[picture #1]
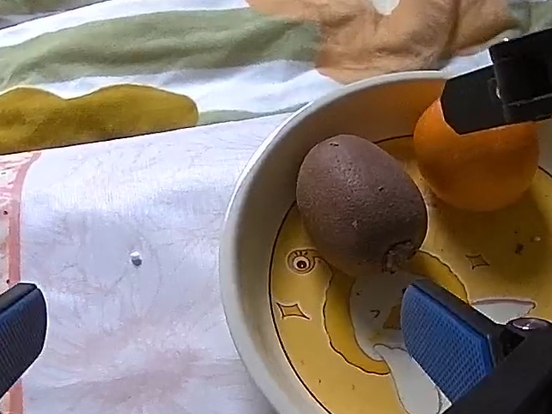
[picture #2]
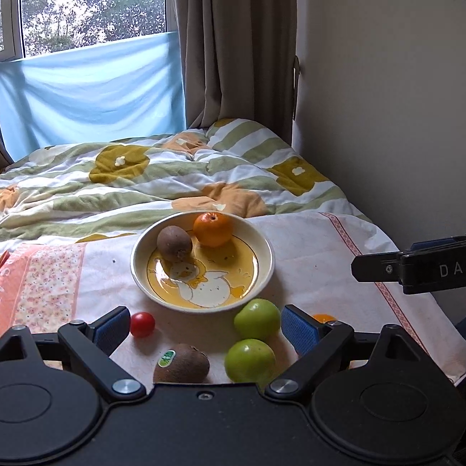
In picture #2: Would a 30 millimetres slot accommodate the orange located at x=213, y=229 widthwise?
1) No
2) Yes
1
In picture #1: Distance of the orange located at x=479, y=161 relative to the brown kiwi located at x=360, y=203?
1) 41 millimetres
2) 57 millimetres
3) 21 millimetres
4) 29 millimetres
2
